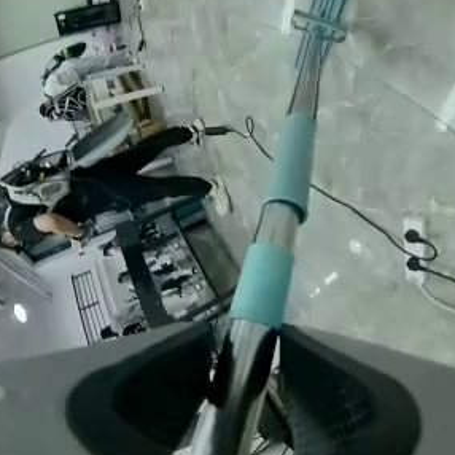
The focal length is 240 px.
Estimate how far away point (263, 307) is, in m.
0.107
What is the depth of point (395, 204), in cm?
58.7
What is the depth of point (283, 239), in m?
0.121
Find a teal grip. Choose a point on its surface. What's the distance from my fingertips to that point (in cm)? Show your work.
Where the fingertips would meet: pixel (229, 319), depth ≈ 10.7 cm
Teal grip: pixel (263, 288), depth ≈ 11.0 cm
Ahead = object depth - fingertip depth = 11.0 - 10.7 = 0.3 cm
Right of the fingertips ≈ 1.6 cm
Down from the fingertips ≈ -1.4 cm
Distance = √(ahead² + right² + down²) = √(0.3² + 1.6² + (-1.4)²) = 2.1 cm
